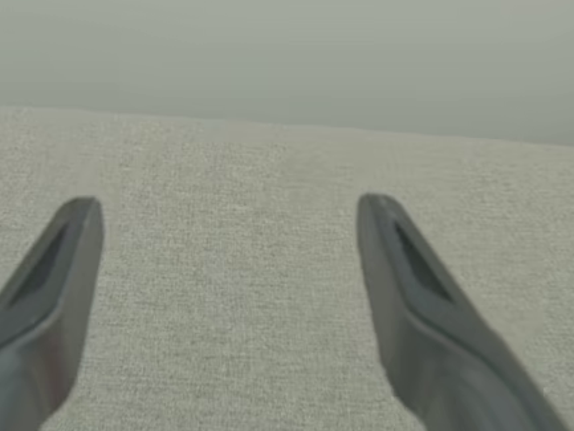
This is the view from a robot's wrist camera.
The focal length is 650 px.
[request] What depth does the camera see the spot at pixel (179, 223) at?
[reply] About 339 millimeters
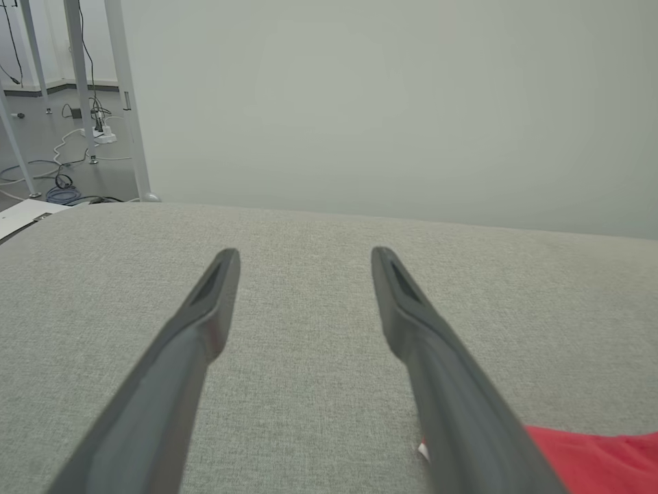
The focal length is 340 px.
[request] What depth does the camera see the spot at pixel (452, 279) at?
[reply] About 361 millimeters
